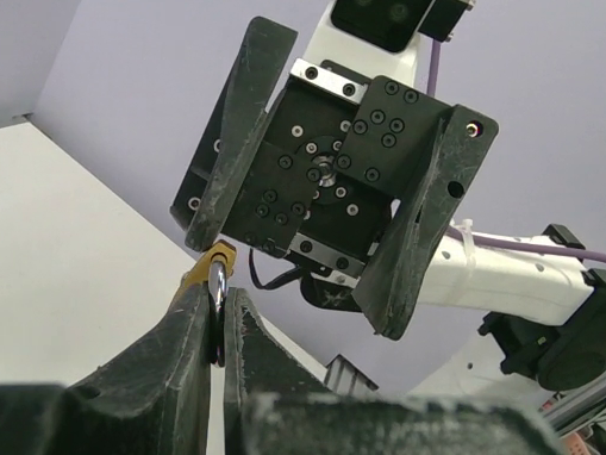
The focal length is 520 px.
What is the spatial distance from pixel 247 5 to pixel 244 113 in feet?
2.088

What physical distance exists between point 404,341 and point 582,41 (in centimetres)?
51.1

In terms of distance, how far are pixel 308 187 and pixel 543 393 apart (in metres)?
0.366

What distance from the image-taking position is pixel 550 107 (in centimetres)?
77.4

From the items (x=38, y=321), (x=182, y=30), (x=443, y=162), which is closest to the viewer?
(x=443, y=162)

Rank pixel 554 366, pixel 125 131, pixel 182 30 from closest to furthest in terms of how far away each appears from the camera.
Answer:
pixel 554 366 < pixel 182 30 < pixel 125 131

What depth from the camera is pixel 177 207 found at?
243 mm

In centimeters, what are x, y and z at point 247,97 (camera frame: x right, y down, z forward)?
(-2.4, -5.5, 21.9)

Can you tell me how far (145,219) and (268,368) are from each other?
90.1cm

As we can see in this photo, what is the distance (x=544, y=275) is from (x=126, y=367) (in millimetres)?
403

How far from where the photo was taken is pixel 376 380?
0.941 metres

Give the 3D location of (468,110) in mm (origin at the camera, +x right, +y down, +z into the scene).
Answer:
(72, -52, 239)

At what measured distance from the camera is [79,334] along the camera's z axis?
63.0 cm

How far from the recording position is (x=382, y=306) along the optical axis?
0.192 meters

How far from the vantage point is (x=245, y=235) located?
9.75 inches

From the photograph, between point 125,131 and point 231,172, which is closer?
point 231,172

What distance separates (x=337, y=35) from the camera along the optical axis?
260 millimetres

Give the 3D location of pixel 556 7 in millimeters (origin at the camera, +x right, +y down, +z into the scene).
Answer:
(333, -291, 731)

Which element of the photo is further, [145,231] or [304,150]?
[145,231]

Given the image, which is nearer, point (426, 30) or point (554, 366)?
point (426, 30)

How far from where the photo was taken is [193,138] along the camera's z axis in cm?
86.7

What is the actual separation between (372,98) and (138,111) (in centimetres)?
71.7

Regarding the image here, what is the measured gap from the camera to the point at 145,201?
93.0cm
